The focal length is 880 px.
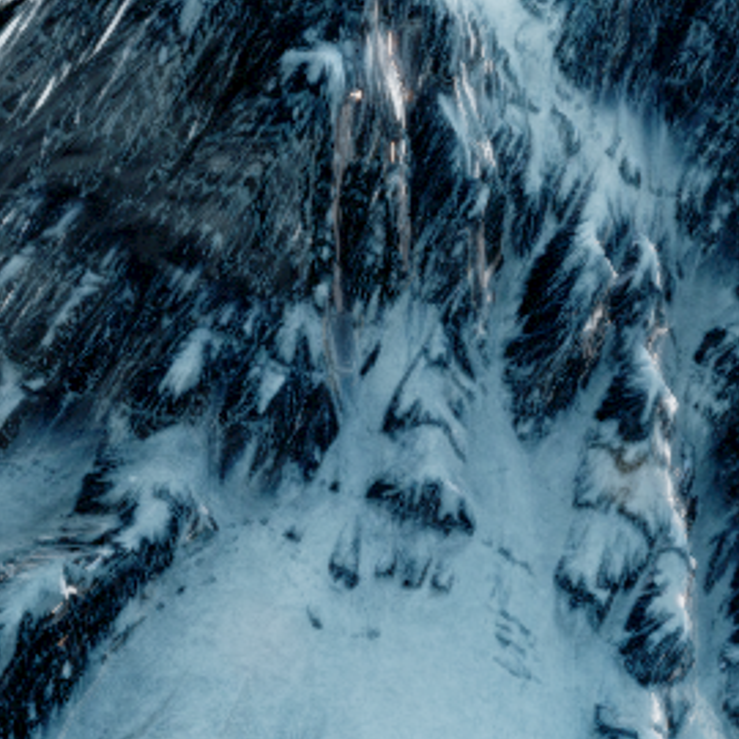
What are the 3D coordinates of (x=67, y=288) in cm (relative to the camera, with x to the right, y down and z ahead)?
(-112, -26, 361)

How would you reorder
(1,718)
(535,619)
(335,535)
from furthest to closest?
(535,619) → (335,535) → (1,718)

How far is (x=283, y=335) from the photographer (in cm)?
383

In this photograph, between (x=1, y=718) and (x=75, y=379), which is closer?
(x=1, y=718)

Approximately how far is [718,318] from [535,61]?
6.83ft

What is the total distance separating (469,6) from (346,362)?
211 cm

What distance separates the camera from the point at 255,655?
335 cm

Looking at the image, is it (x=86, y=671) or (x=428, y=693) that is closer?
(x=86, y=671)

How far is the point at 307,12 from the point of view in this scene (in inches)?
150

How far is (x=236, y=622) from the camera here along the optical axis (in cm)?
341

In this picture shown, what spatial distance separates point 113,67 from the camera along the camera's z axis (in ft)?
12.1

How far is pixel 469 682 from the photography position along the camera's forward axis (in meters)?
3.78

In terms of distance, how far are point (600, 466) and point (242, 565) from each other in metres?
2.28

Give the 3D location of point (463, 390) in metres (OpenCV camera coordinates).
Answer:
(0.50, 0.13, 4.58)

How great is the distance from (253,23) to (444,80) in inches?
44.6

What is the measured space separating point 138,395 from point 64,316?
1.27 feet

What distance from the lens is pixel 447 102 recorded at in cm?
458

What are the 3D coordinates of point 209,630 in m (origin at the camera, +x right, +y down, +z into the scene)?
(-0.61, 1.02, 3.33)

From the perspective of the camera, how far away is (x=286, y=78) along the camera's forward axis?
12.1 ft

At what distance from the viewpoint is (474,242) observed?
4632mm

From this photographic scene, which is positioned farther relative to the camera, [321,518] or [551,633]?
[551,633]

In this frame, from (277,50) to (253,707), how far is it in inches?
99.8

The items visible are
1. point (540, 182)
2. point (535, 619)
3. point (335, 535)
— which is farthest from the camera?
point (540, 182)
